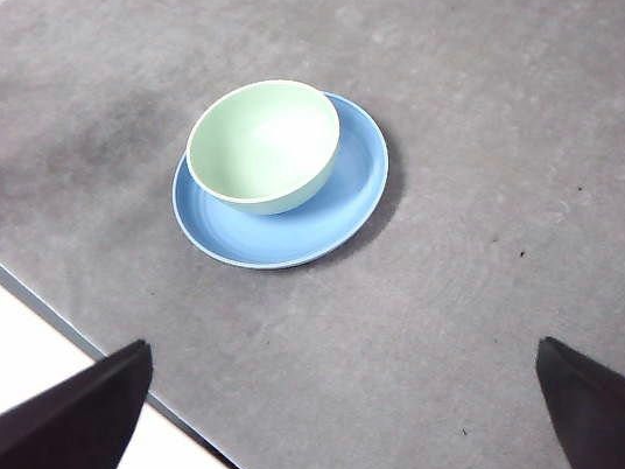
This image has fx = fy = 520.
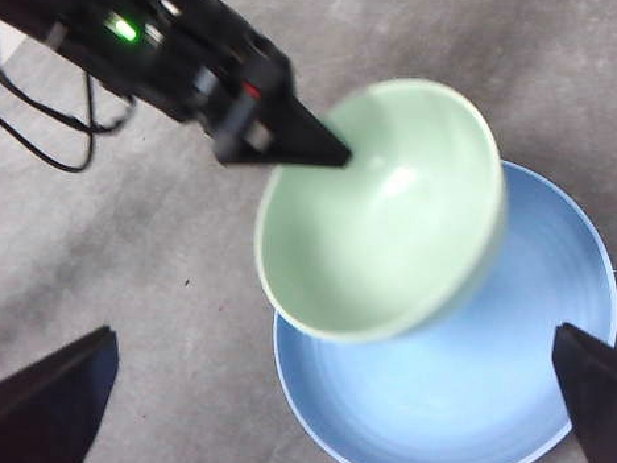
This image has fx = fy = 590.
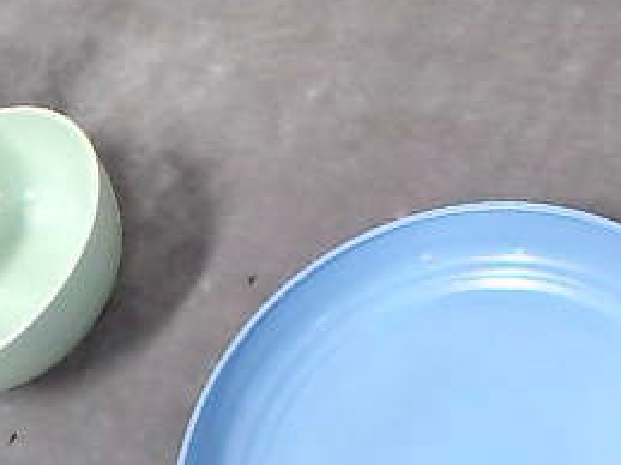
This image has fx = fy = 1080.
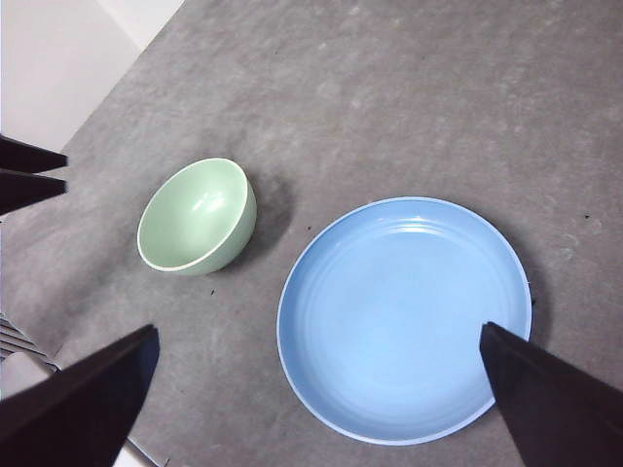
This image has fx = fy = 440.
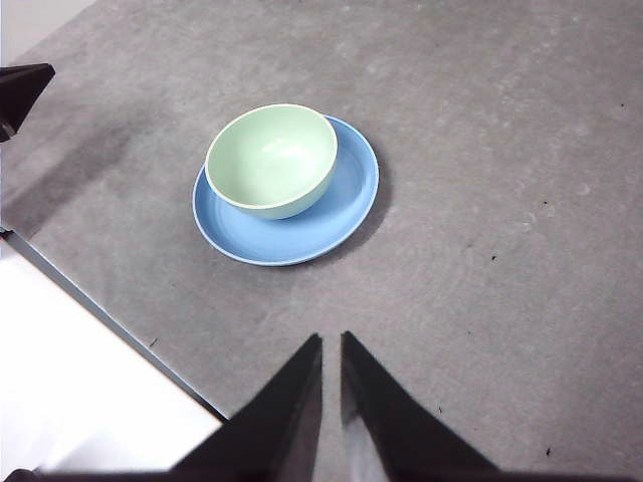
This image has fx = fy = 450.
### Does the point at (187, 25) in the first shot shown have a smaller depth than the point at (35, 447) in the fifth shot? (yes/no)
No

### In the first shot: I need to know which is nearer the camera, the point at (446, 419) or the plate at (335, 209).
The point at (446, 419)

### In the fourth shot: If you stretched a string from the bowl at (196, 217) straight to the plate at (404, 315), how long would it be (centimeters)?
About 27.3 centimetres

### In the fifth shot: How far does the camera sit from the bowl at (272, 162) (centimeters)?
About 49.5 centimetres

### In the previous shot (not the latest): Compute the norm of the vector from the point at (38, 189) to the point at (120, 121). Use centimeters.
About 46.5 centimetres

